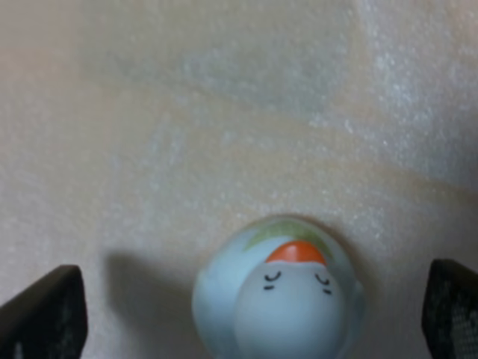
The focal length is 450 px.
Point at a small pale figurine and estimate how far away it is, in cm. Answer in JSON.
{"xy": [278, 295], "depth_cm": 9.5}
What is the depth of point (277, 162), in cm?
12.3
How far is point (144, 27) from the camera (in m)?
0.112
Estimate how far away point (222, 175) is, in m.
0.124
